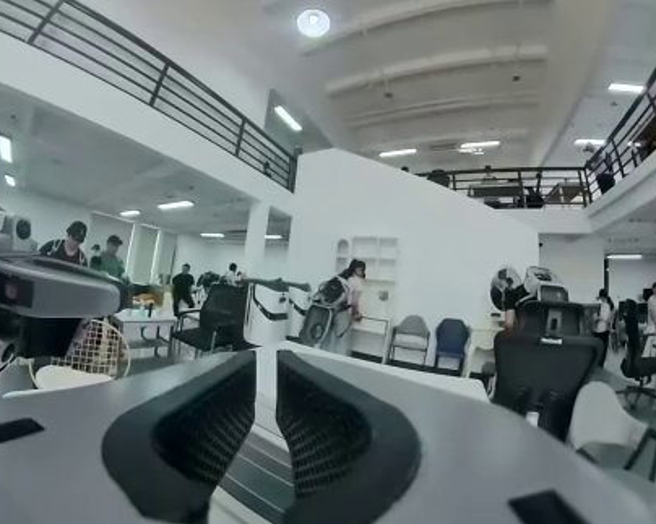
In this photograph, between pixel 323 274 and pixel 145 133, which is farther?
pixel 323 274

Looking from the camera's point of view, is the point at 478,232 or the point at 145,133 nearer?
the point at 145,133

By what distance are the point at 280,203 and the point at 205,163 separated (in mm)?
1576

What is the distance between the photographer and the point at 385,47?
3763 mm

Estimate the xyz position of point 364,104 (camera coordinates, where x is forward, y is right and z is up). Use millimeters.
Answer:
(5364, 1052, 3776)

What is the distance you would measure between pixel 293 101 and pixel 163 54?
2746 mm

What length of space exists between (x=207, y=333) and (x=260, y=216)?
80.59 inches

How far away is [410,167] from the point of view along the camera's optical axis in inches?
285.60

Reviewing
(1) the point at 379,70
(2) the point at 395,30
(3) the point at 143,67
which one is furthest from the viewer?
(1) the point at 379,70

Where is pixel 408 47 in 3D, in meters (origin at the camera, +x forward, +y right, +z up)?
(3.730, 1.786, 3.972)

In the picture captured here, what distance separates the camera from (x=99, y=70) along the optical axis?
4.240ft

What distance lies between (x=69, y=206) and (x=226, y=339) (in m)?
4.678

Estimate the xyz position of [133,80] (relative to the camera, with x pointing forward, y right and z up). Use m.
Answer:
(1.605, -1.947, 1.917)

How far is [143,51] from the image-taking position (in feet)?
5.185

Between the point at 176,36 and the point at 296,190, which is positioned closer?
the point at 176,36

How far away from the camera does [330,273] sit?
380.0cm

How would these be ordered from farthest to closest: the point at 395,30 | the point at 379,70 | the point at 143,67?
the point at 379,70
the point at 395,30
the point at 143,67

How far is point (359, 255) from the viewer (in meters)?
3.715

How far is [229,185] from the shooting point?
9.659 feet

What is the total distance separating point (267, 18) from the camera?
2.961 m

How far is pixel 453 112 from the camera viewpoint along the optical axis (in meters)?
5.231

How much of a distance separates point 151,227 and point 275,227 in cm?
326.0

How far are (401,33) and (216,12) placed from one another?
3257 mm
